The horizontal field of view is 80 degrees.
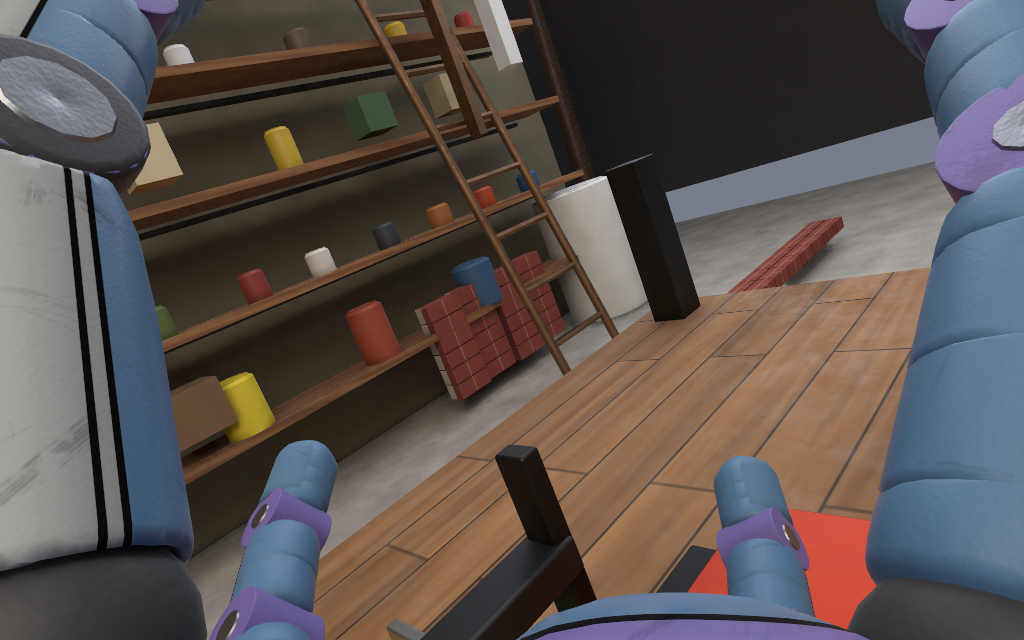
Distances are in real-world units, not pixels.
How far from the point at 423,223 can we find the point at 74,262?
3894 millimetres

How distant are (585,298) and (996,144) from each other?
4.036 metres

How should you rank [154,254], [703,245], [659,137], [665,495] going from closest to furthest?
[665,495] → [154,254] → [703,245] → [659,137]

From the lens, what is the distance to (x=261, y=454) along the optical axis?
3.095 metres

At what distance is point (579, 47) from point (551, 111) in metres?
1.175

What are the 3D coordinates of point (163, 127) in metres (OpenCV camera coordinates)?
(-1.670, -0.922, 2.924)

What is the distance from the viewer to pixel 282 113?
332.1 centimetres

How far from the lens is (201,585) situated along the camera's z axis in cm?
253.8

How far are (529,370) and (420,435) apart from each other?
2.568 feet

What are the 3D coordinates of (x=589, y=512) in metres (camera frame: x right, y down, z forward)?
(0.073, 0.182, 0.578)

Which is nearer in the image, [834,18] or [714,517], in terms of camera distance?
[714,517]

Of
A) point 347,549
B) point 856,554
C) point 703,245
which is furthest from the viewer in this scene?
point 703,245

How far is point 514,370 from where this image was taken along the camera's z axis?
3798mm

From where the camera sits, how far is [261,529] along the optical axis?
18.2cm

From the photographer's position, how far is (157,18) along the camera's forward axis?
10.1 centimetres

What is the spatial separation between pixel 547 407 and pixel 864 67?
28.602 ft

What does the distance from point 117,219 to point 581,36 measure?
11.138 metres

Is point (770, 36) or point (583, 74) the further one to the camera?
point (583, 74)

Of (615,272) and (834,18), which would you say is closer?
(615,272)

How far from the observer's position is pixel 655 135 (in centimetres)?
993.4

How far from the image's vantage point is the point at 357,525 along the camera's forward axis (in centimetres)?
253.8

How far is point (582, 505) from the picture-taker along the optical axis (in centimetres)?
59.4

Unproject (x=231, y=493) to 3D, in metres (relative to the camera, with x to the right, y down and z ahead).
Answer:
(-1.372, 0.849, 2.985)
